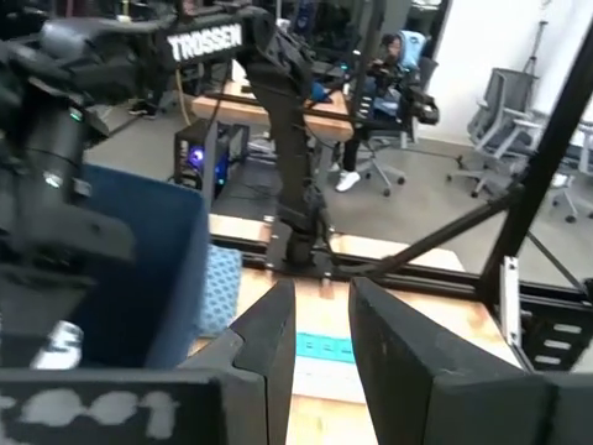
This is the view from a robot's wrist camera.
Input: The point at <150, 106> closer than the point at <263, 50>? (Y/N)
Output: N
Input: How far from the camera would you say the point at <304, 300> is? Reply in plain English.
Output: 69.7 centimeters from the camera.
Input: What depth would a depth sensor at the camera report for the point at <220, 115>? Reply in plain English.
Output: Estimated at 199.6 centimeters.
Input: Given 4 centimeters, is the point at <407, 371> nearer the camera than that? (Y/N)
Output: N
